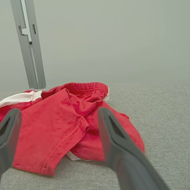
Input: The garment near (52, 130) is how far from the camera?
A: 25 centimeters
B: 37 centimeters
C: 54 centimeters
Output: A
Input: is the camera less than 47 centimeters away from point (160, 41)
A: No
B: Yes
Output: A
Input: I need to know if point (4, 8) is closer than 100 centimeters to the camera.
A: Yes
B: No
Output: A
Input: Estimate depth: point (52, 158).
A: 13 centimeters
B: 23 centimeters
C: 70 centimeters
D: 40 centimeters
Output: B
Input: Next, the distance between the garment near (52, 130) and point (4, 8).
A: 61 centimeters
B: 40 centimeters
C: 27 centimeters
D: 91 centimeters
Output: A
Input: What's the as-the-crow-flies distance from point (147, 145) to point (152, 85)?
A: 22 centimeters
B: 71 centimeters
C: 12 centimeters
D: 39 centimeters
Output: A
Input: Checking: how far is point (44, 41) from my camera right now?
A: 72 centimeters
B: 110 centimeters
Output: A
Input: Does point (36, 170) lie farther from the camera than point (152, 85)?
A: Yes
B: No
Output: B
